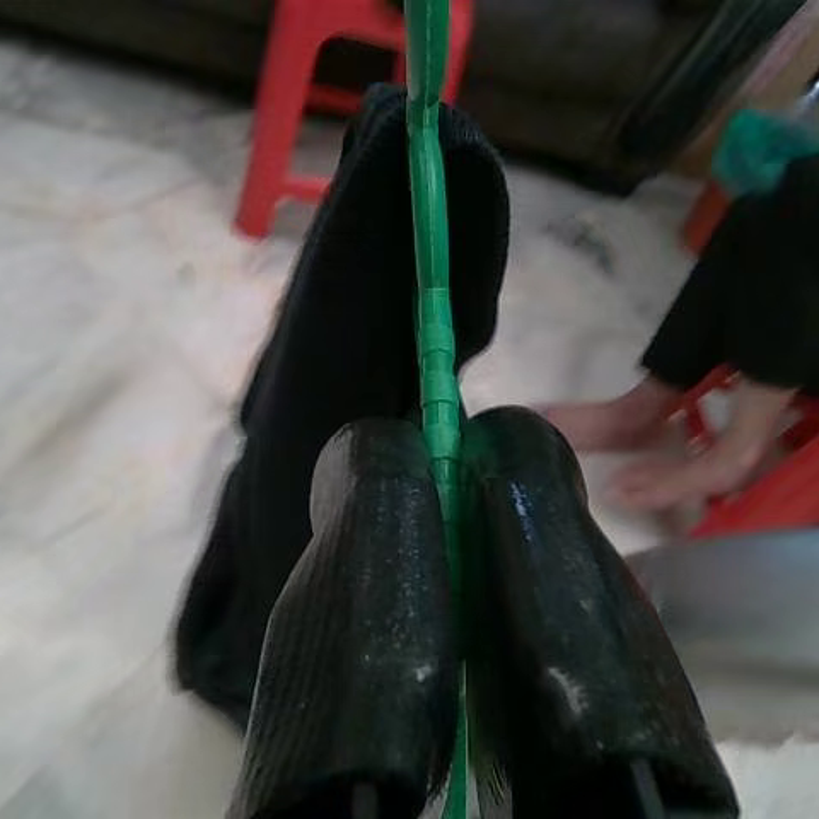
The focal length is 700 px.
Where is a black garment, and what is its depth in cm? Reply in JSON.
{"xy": [811, 260], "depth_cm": 84.1}
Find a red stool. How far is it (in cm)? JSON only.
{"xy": [302, 24], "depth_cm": 95.6}
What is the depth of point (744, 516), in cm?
105.6
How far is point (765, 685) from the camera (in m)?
0.298
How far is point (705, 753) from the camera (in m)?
0.062
